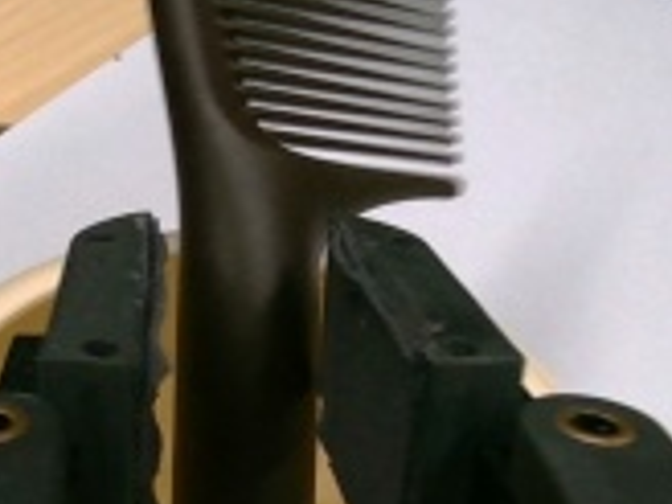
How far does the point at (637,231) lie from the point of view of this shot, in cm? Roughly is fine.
30 cm
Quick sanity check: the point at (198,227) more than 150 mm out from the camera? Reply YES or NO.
NO
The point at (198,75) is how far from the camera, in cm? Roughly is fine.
10 cm
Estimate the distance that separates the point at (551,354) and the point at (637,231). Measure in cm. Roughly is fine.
6 cm
